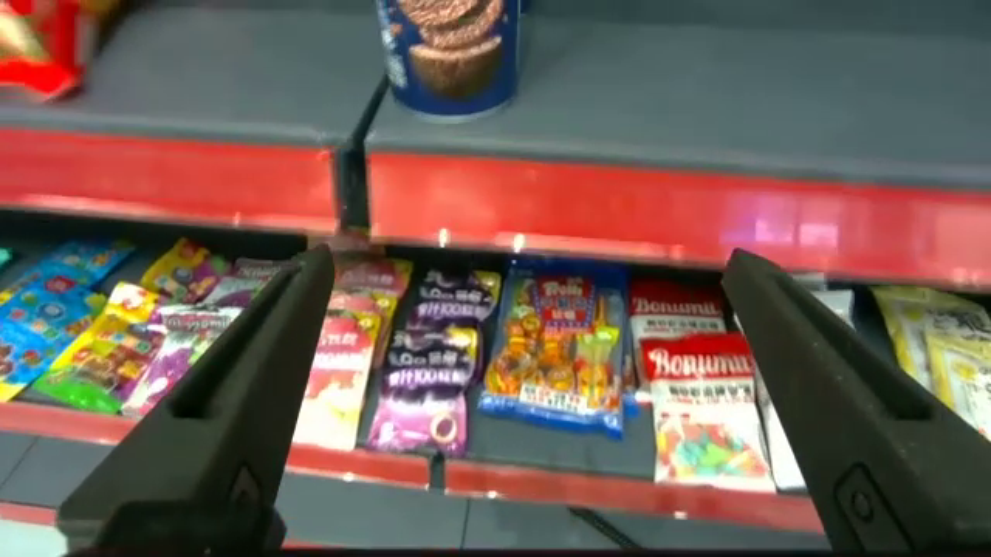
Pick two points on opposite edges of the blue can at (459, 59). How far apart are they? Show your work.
True size ≈ 6.2 cm
Edges: (386, 59), (517, 59)
Size in pixels = 517 - 386 = 131 px
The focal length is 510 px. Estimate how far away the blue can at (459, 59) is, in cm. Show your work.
Depth = focal length · true size / size in pixels = 510 · 6.2 / 131 = 24.1 cm
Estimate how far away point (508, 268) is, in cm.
67.5
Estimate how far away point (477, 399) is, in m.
0.582
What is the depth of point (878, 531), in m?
0.075
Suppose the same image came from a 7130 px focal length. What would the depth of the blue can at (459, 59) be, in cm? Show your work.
Depth = focal length · true size / size in pixels = 7130 · 6.2 / 131 = 337.5 cm
